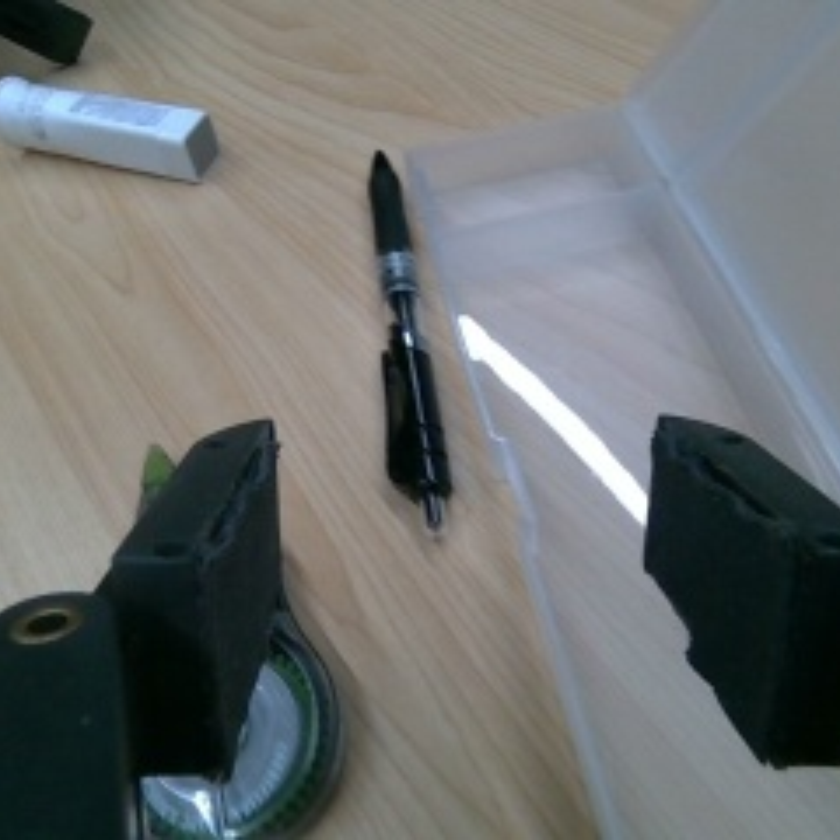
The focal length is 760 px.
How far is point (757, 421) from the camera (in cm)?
19.6
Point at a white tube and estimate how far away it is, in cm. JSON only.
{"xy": [120, 131], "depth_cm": 27.3}
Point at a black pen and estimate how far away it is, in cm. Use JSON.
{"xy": [414, 425], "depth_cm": 19.9}
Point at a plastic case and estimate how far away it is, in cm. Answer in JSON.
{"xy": [771, 257], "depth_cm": 20.1}
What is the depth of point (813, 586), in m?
0.069
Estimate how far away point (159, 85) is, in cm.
32.4
